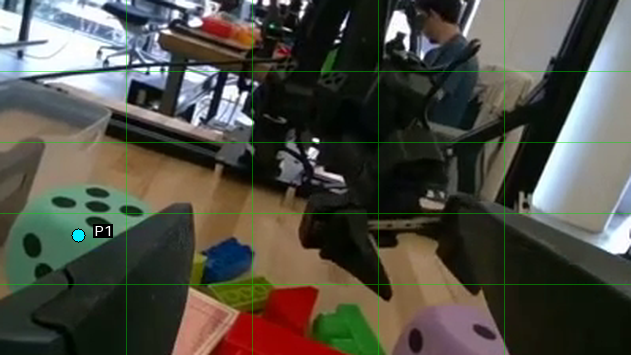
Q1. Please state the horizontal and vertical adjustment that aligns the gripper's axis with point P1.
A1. 152 mm to the left and 118 mm down

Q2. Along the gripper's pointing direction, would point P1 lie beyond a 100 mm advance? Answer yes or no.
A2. Yes

